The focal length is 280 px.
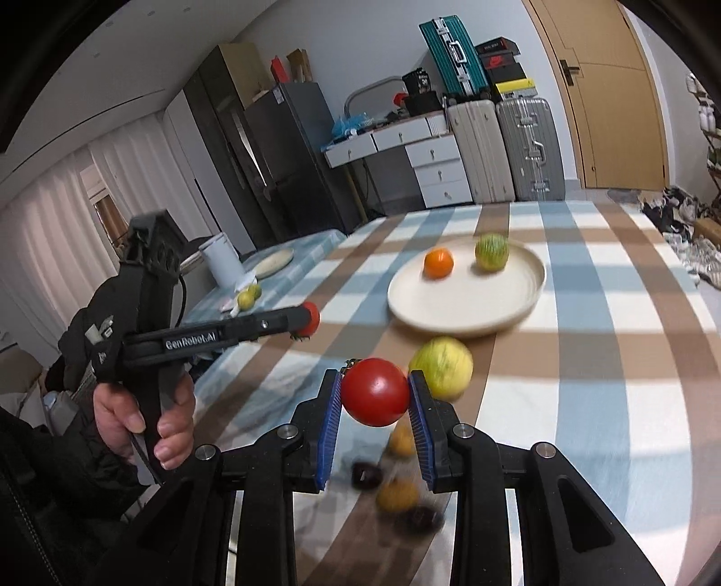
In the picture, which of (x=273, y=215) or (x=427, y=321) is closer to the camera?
(x=427, y=321)

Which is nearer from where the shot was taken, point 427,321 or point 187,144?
point 427,321

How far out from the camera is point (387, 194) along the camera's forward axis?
2.29 metres

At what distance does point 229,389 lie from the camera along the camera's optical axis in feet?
1.12

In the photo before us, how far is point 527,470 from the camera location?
6.4 centimetres

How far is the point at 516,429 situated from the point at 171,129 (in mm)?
4006

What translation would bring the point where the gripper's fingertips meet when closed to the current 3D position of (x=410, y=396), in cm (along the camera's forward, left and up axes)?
(-1.6, -1.5, 0.1)

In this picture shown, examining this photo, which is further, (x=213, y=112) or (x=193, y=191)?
(x=193, y=191)

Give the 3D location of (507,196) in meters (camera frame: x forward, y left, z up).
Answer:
(1.520, -0.858, 0.745)

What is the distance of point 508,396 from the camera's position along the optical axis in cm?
20.1

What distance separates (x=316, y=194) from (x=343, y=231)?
0.39m

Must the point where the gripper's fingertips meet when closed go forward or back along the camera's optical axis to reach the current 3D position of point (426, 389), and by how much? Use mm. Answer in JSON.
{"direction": "back", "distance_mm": 25}

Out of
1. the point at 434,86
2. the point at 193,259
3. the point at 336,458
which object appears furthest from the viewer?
the point at 434,86

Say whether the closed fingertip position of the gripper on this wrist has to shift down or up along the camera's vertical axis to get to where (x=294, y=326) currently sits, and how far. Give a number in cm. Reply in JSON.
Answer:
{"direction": "up", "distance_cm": 2.5}

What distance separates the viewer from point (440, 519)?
0.13 metres

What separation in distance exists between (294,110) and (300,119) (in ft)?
0.29

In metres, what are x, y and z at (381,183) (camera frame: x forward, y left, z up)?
(2.241, -0.070, 1.130)

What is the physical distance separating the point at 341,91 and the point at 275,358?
2458mm

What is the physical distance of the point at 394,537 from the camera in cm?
14.1

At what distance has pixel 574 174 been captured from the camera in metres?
1.52

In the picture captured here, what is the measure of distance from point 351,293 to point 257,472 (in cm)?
38.4

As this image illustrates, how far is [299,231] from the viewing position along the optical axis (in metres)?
2.47

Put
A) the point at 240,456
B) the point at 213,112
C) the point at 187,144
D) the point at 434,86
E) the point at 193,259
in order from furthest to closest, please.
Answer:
the point at 187,144
the point at 213,112
the point at 434,86
the point at 193,259
the point at 240,456

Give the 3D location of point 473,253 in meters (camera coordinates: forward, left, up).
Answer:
(0.379, -0.145, 0.085)

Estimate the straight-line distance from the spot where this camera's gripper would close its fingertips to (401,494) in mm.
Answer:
83

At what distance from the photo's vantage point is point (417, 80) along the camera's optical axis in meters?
1.27

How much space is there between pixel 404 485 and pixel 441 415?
10.2cm
